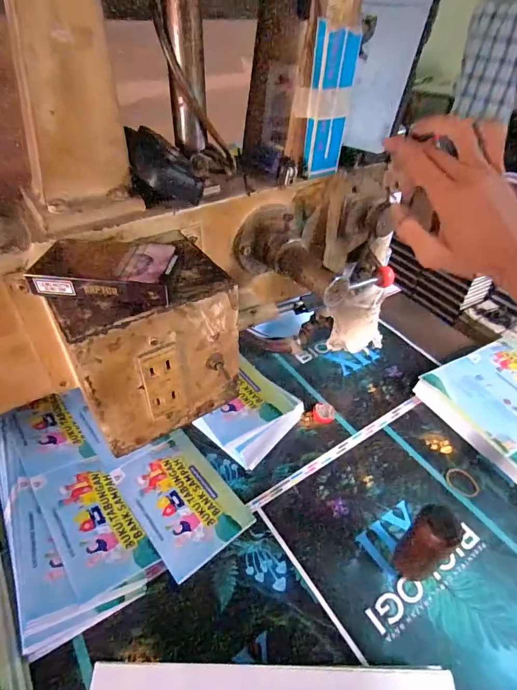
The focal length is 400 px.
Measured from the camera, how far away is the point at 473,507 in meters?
0.50

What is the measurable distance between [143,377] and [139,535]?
0.819 feet

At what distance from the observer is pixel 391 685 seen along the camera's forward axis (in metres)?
0.36

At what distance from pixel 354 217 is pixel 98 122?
288mm

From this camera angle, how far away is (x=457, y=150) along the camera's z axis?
0.34 meters

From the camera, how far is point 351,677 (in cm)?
36.4

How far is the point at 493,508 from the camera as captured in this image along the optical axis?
0.50 metres

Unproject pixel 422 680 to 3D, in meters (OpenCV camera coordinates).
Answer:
(0.146, 0.298, 0.355)

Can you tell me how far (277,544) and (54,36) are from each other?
1.610 ft

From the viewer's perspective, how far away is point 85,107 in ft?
0.92

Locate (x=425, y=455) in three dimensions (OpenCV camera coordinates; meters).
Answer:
(0.230, 0.152, 0.552)

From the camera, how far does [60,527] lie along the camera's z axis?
1.394 feet

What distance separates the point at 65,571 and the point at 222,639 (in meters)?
0.17

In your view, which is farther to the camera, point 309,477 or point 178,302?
point 309,477

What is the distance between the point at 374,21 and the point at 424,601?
1.944ft

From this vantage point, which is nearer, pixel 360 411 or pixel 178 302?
pixel 178 302

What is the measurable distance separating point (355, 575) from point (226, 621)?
0.478ft

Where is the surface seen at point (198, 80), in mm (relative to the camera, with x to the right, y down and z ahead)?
(-50, -217, 328)

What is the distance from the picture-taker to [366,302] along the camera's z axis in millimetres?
583

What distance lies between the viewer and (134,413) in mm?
305

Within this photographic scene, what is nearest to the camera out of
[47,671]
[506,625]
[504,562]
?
[47,671]

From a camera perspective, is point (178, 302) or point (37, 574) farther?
point (37, 574)

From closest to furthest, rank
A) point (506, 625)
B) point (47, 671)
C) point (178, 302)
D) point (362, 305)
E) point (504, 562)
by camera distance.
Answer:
point (178, 302), point (47, 671), point (506, 625), point (504, 562), point (362, 305)
